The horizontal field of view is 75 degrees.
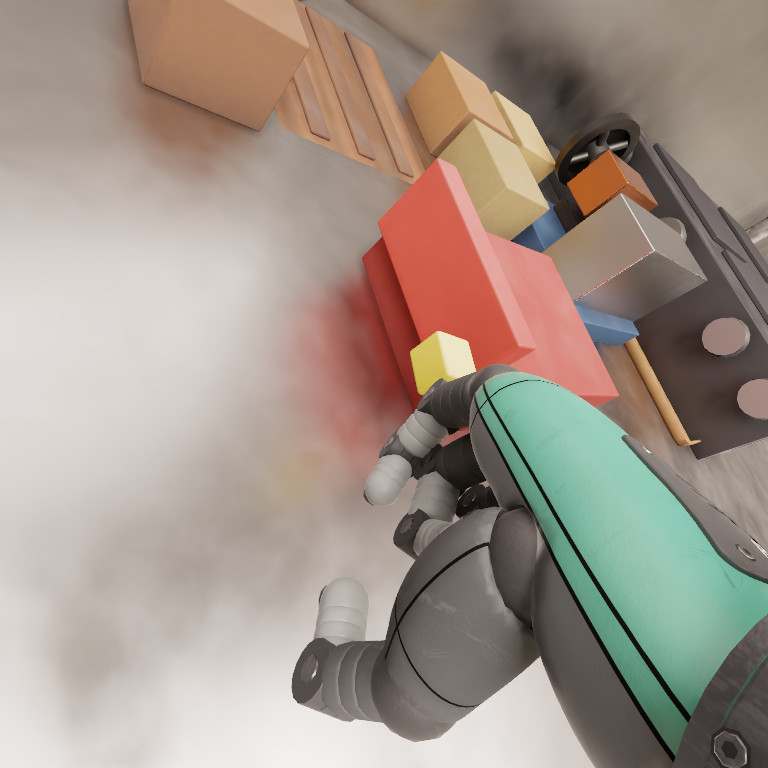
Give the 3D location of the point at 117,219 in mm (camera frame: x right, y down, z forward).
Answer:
(-133, -82, 249)

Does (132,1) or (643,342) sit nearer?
(132,1)

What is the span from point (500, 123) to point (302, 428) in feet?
1.477

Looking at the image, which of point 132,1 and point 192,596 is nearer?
point 192,596

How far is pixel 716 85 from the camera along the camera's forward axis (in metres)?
0.898

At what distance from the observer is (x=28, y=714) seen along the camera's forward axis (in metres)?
0.149

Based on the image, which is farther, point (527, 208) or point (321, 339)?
point (527, 208)

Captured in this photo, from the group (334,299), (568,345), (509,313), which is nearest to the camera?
(509,313)

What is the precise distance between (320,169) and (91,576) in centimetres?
32.0

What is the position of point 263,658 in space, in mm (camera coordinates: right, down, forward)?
(-48, 109, 199)

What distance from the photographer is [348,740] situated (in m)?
0.205

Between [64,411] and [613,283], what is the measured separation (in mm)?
480

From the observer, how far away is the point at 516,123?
1.926ft

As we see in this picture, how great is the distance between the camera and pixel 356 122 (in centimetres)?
45.3

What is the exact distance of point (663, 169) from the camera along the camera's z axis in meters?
0.709

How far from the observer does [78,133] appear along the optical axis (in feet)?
0.844

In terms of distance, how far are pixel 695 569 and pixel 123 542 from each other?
185mm

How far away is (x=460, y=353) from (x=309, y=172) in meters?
0.220

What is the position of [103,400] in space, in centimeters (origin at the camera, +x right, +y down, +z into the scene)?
(-11.5, 0.7, 20.5)

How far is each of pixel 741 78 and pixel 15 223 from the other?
116.2 centimetres

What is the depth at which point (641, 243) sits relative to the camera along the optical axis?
1.528ft

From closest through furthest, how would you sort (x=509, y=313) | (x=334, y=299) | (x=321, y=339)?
(x=509, y=313), (x=321, y=339), (x=334, y=299)

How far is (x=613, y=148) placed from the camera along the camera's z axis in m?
0.602
